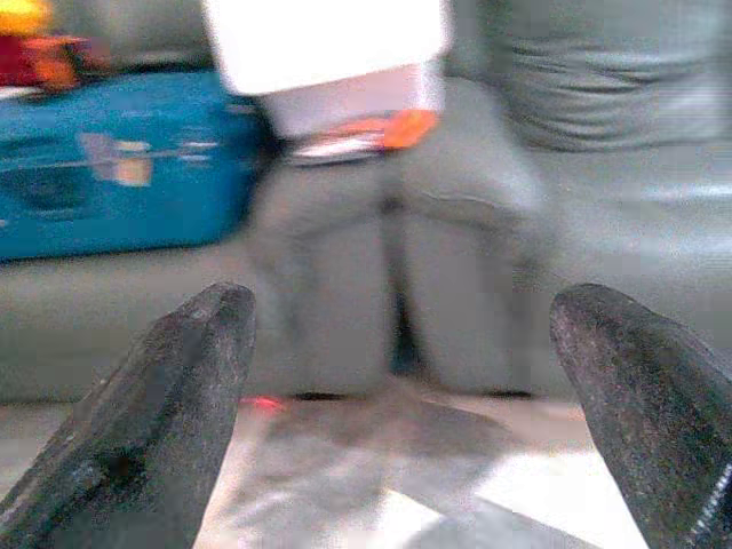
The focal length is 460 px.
**Question:** Report the depth value at the small pink-red scrap @ x=264, y=404. Measure in centimetres. Answer in JSON.
**Answer:** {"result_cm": 105.3}

**Question:** What is the true 3D distance from the small pink-red scrap @ x=264, y=404 to the surface at x=644, y=461? Measure in centimetres. Answer in JSON.
**Answer:** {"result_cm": 105.6}

**Question:** I need to know if the surface at x=644, y=461 is closer than 10 cm to the camera. Answer in JSON.
**Answer:** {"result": true}

**Question:** Checking: how far is the surface at x=225, y=360 from the surface at x=348, y=509? Measure in centimetres. Answer in JSON.
**Answer:** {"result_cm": 87.1}

